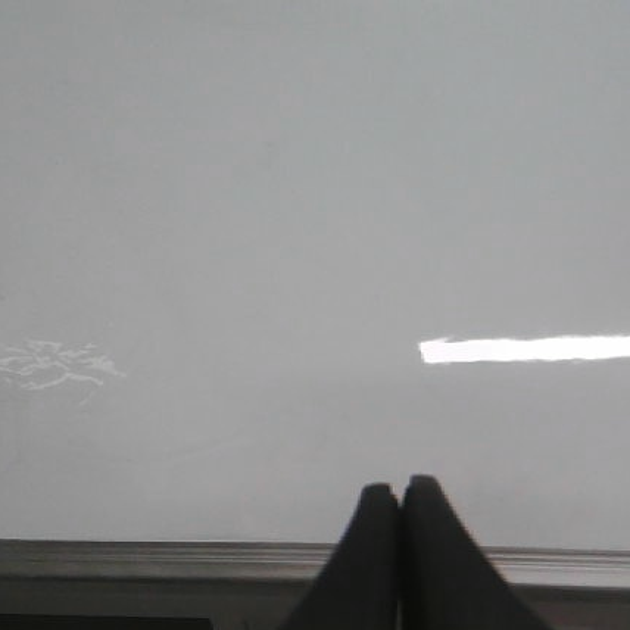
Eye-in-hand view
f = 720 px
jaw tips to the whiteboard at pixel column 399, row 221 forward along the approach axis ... 10.2 inches
